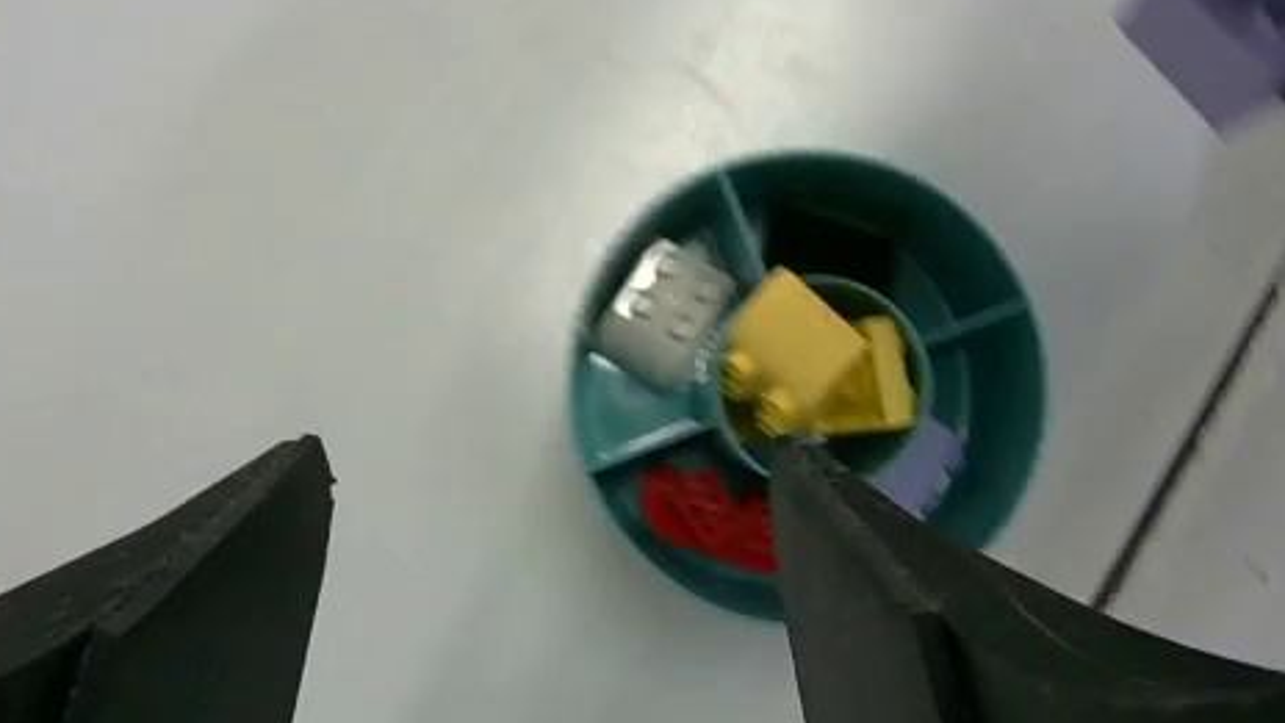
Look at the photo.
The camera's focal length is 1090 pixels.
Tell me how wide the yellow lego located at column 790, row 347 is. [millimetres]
33 mm

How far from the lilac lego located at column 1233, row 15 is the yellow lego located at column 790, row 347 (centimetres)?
13.6 cm

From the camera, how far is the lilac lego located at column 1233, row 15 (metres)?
0.196 m

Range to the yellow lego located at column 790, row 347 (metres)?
0.299 m

